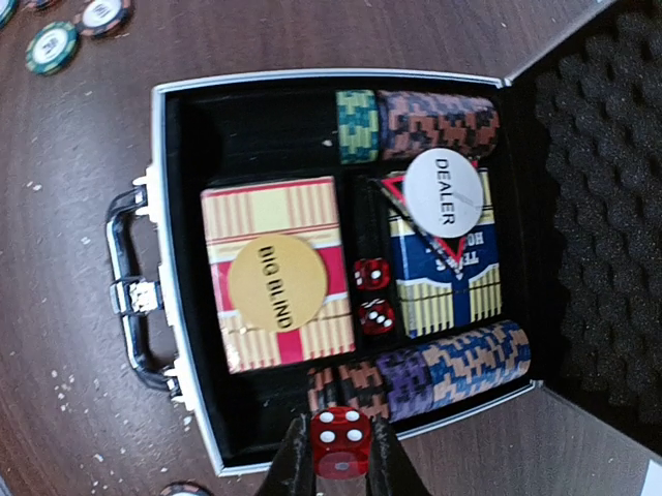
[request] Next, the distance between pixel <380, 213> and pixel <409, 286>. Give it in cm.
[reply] Approx. 4 centimeters.
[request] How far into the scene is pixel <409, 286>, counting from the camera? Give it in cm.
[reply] Approx. 18 centimeters.
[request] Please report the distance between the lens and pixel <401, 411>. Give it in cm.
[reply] Approx. 16 centimeters.
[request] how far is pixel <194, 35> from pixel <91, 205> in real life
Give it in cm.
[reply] Approx. 12 centimeters.
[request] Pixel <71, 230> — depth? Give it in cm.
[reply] Approx. 16 centimeters.
